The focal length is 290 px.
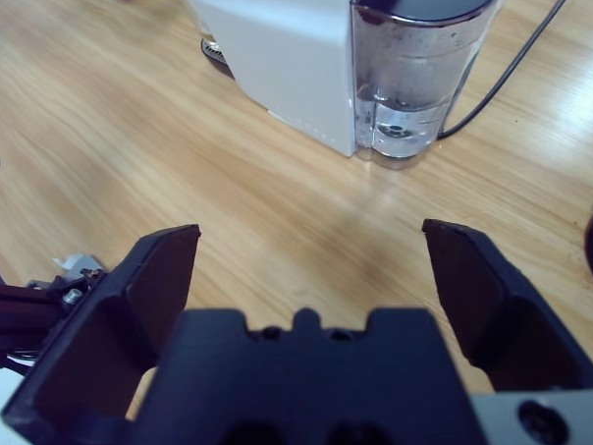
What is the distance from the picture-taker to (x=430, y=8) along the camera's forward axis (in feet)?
0.531

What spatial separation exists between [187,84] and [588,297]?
1.684ft

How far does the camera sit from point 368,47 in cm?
19.4

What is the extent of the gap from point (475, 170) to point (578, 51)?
0.631 ft

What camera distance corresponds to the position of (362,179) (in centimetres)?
32.0

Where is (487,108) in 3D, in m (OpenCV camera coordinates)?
(0.206, -0.123, 0.315)

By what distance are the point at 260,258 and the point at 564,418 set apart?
28.5 cm

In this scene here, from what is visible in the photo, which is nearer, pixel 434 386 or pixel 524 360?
pixel 434 386

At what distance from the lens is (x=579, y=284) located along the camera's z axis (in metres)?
0.243

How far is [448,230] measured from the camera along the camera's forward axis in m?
0.101

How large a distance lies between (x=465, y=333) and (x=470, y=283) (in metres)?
0.016

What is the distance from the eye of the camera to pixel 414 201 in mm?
299

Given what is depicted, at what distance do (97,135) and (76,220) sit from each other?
0.127 metres

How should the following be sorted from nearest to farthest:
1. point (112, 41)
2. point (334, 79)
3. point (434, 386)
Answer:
point (434, 386)
point (334, 79)
point (112, 41)

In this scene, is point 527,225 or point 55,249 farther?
point 55,249

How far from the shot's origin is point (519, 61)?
12.76 inches

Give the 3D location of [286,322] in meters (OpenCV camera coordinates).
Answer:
(-0.010, 0.100, 0.287)

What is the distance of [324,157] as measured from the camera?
0.338 meters

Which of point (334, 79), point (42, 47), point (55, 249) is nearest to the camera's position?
point (334, 79)

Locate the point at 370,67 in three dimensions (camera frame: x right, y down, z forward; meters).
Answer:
(0.051, -0.107, 0.207)

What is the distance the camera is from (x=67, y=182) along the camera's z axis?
0.409 metres

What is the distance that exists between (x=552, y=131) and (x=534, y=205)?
8.6cm
